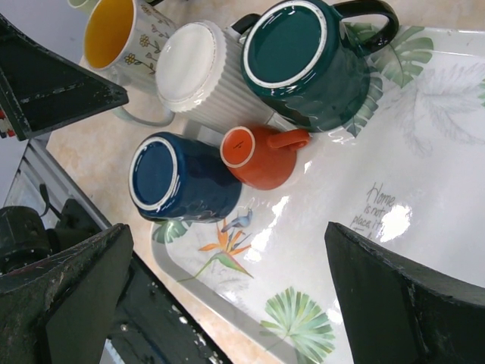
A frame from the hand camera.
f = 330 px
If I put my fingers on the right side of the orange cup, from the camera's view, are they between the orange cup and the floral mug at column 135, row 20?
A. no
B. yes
A
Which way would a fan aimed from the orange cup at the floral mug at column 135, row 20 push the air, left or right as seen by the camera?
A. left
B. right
A
